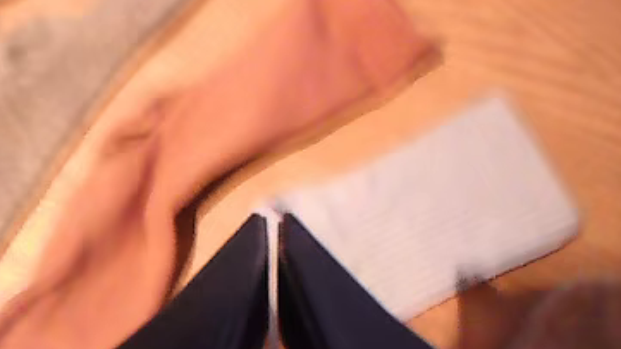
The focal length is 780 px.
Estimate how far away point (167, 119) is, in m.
0.355
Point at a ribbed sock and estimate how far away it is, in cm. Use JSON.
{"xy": [437, 208], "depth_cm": 35.2}
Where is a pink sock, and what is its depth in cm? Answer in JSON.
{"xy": [215, 141], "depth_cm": 34.5}
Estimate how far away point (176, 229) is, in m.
0.356
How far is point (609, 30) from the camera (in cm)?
38.7
